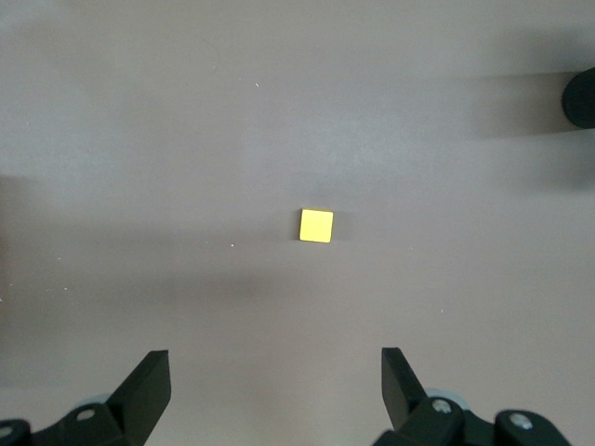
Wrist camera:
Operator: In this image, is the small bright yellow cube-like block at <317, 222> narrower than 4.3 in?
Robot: yep
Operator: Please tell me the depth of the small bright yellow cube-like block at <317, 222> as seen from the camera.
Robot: 57.6 cm
